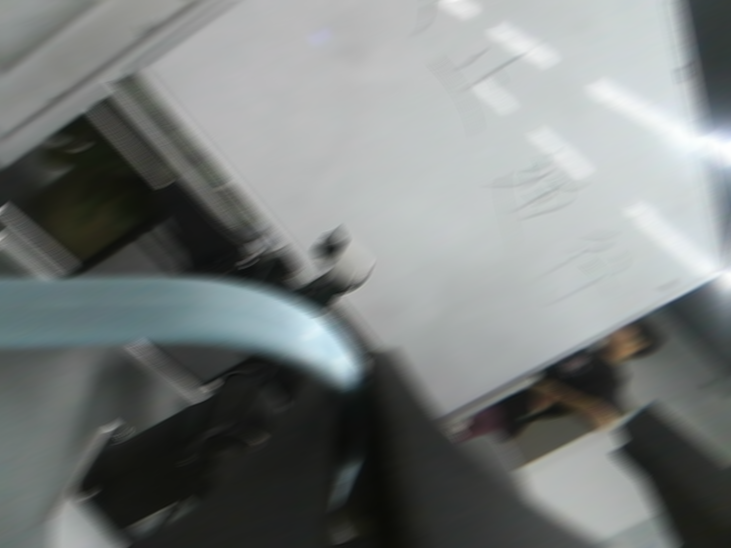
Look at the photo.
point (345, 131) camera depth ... 1.067m
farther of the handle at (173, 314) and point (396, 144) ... Point (396, 144)
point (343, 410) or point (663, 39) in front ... Point (343, 410)
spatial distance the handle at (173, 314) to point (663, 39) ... 1.218m
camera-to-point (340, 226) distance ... 1.173m
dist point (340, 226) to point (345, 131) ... 0.207m
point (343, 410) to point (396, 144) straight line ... 1.024m
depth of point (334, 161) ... 1.095m
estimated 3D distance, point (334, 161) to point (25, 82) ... 0.610m
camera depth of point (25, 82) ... 1.085m
